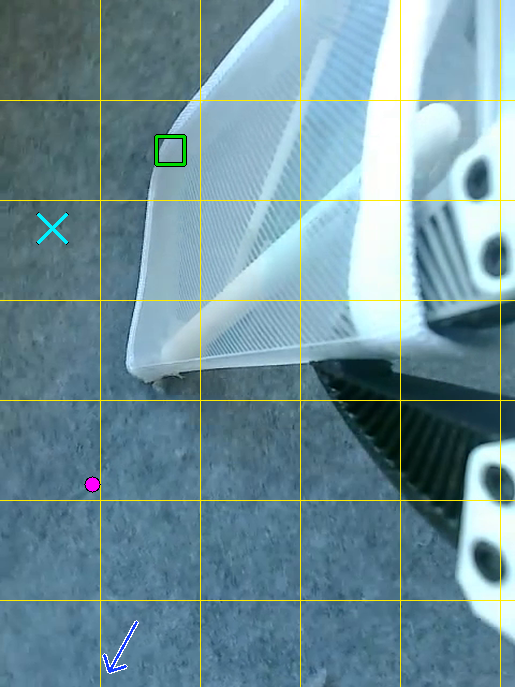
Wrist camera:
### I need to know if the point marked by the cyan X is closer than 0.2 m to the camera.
No

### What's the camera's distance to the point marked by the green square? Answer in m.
Approximately 0.28 m

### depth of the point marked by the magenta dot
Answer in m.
Approximately 0.28 m

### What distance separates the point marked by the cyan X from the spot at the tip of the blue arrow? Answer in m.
Approximately 0.26 m

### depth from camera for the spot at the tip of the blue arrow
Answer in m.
Approximately 0.26 m

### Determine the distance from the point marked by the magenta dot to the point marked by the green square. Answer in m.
Approximately 0.20 m

